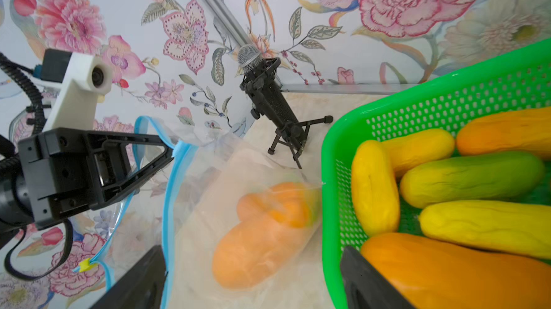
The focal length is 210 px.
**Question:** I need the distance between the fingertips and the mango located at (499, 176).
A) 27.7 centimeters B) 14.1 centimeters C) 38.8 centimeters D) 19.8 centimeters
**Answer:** A

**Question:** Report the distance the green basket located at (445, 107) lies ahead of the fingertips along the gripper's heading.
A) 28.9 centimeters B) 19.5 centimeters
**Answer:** B

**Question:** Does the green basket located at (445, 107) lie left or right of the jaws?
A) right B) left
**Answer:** A

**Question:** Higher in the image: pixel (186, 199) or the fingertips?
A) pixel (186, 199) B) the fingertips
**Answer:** A

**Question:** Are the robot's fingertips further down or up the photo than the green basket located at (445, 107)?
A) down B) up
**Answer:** A

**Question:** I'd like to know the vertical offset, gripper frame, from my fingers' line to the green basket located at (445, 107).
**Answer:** 0.6 centimeters up.

